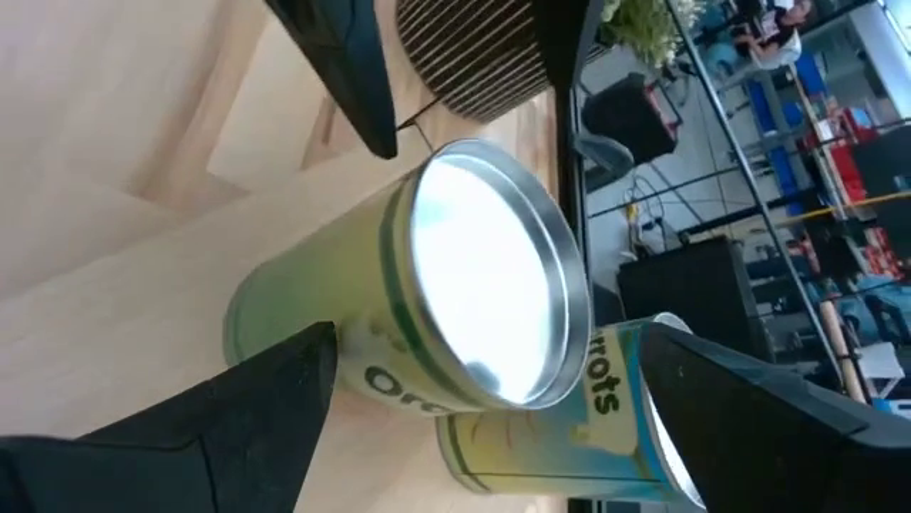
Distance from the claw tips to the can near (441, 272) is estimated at 2.1 centimeters.
